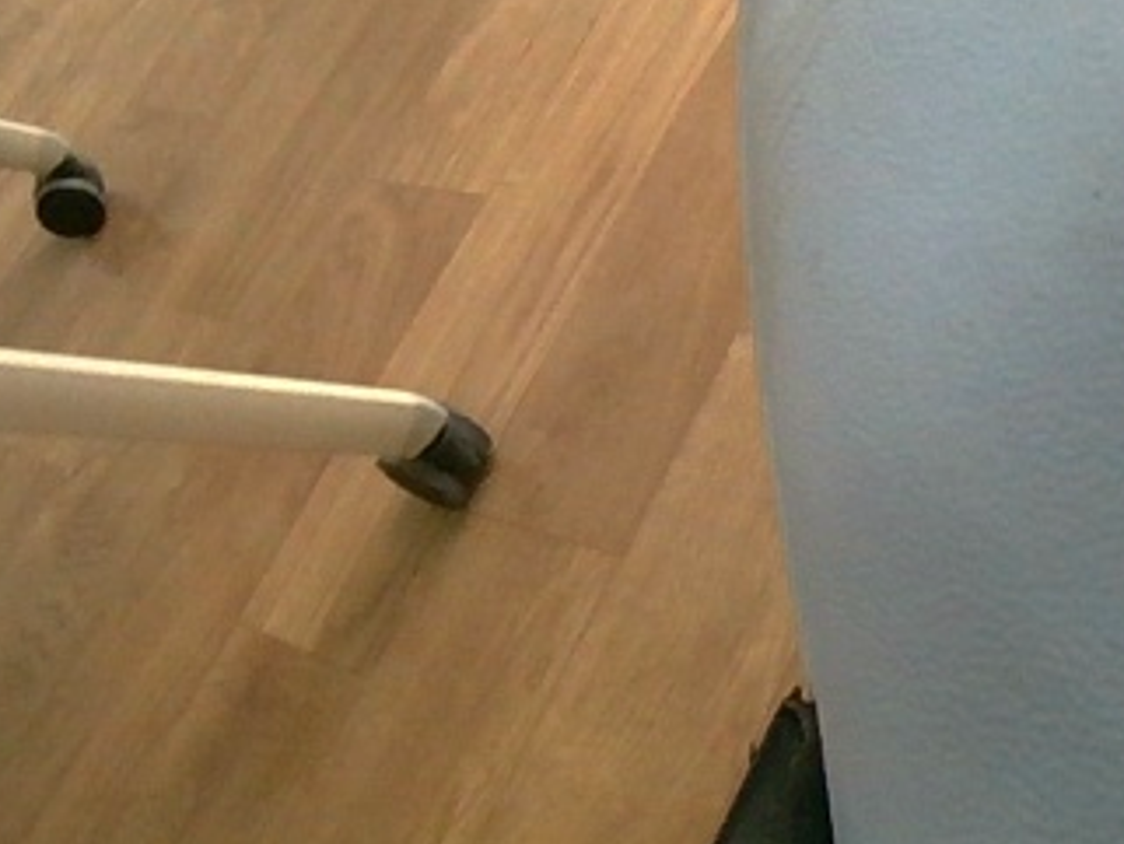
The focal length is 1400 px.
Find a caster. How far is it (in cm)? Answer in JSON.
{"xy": [442, 474], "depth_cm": 72.5}
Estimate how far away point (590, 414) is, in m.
0.766
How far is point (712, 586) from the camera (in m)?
0.671
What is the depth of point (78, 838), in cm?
78.0
